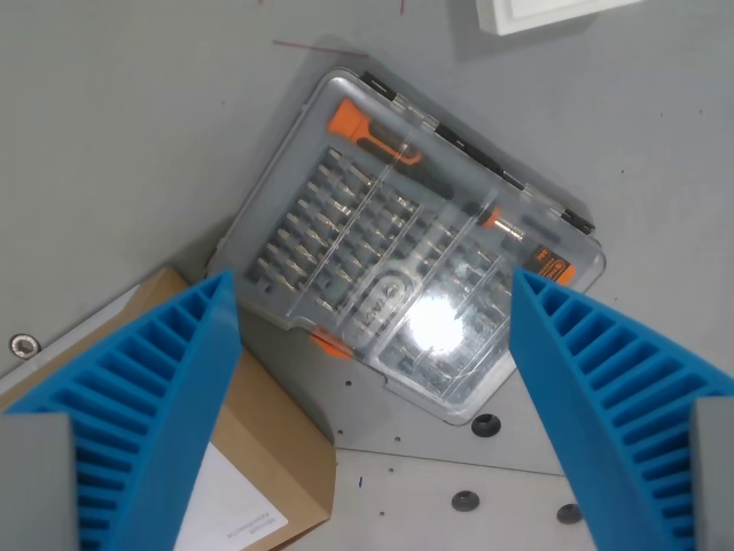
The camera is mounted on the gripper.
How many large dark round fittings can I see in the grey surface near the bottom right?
There are three of them in view.
Is the spot at (520, 424) nearer than 10in to the camera or not? True or false?
false
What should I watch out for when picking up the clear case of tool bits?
Make sure it's latched shut and keep it level so the small bits don't spill out.
Depth to the spot at (367, 528), please. Answer in a sentence.
The estimated depth of the spot at (367, 528) from the camera is 18.3in.
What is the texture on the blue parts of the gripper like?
Rows of parallel ridges
How far does the camera sit from the grey tabletop located at (115, 138)? Answer in a sentence.
The distance from the camera to the grey tabletop located at (115, 138) is 13.8in.
The brown cardboard box located at (258, 459) or the spot located at (413, 488): which one is nearer the camera? Answer in a sentence.
When the brown cardboard box located at (258, 459) and the spot located at (413, 488) are compared by distance to the camera, the closer is the brown cardboard box.
